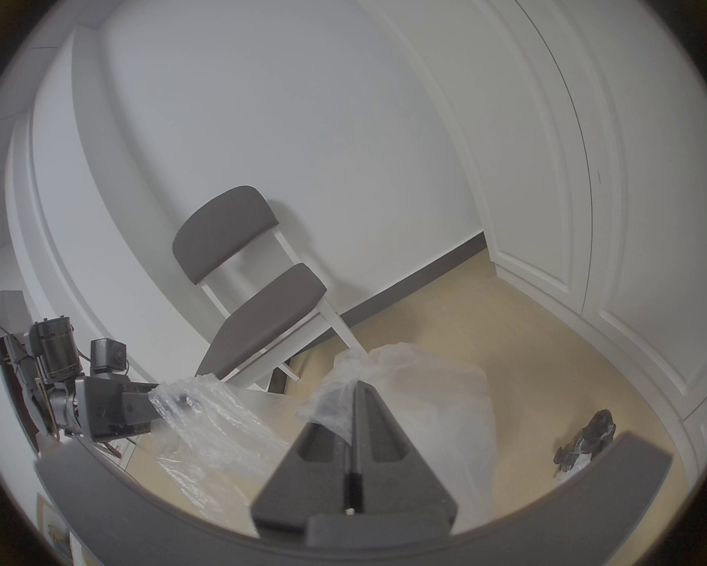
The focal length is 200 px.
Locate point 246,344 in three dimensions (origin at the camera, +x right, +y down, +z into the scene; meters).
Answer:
(-0.213, 0.124, 0.356)

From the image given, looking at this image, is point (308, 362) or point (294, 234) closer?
point (294, 234)

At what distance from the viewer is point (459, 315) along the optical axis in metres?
0.69

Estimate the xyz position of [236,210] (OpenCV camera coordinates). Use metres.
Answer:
(-0.396, -0.245, 0.589)

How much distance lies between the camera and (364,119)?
608 millimetres

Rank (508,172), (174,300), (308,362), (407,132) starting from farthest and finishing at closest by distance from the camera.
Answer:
(308,362) > (407,132) > (174,300) > (508,172)

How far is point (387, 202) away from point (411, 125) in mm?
324

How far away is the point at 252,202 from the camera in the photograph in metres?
0.60

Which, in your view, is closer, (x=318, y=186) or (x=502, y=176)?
(x=502, y=176)

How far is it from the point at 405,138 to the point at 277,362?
2.804 ft

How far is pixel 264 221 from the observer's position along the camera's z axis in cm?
62.7

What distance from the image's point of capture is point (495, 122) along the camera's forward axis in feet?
0.99

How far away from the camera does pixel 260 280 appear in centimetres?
83.3

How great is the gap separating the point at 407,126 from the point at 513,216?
0.51m

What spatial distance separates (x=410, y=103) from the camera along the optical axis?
1.928 ft

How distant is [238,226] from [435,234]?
2.591 ft

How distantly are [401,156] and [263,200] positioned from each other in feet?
1.77

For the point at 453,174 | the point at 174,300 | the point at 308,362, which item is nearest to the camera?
the point at 174,300

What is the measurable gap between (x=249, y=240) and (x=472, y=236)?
3.134 feet

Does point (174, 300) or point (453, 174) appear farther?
point (453, 174)

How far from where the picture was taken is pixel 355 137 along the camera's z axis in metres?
0.64

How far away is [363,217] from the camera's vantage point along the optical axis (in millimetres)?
774

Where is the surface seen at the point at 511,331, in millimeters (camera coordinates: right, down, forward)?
(491, 151, 509)
